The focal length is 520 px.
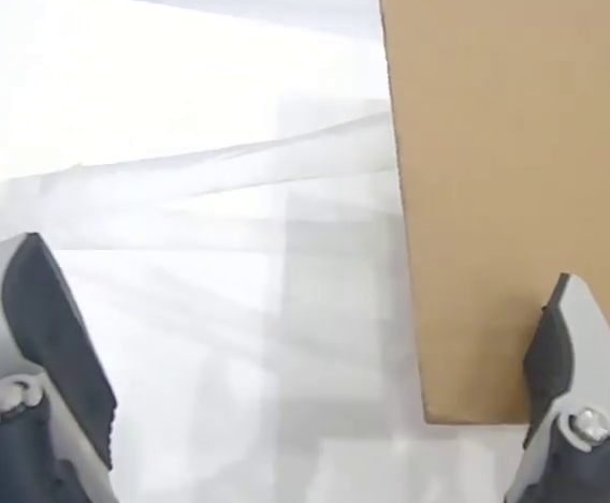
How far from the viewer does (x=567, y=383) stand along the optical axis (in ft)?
0.300

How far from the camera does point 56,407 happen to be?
8.2 cm

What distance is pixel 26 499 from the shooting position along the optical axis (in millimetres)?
69

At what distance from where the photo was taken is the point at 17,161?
287 mm

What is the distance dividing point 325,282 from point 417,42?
0.456 ft

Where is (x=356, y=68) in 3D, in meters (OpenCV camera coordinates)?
(0.038, -0.135, 0.377)

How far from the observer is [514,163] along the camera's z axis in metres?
0.153

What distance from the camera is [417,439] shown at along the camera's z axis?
25.0 centimetres

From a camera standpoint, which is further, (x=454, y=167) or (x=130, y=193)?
(x=130, y=193)

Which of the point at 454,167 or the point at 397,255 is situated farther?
the point at 397,255

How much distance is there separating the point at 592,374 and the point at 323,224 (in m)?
0.218

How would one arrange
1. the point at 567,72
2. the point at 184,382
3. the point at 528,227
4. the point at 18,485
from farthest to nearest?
the point at 184,382 → the point at 567,72 → the point at 528,227 → the point at 18,485

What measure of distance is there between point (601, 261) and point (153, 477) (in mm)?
193

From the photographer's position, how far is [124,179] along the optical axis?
0.294 m

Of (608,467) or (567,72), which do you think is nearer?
(608,467)

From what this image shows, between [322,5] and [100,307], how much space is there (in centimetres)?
138.6

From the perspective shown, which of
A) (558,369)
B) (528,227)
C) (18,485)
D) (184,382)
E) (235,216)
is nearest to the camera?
(18,485)

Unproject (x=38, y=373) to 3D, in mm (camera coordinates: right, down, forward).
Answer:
(-45, 21, 84)

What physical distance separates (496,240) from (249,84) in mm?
252

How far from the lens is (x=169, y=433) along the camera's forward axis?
23.0 centimetres

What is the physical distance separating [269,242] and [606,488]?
0.747 feet

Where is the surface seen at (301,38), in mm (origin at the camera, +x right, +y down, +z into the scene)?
(-3, -160, 382)

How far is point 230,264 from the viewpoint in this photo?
0.914ft
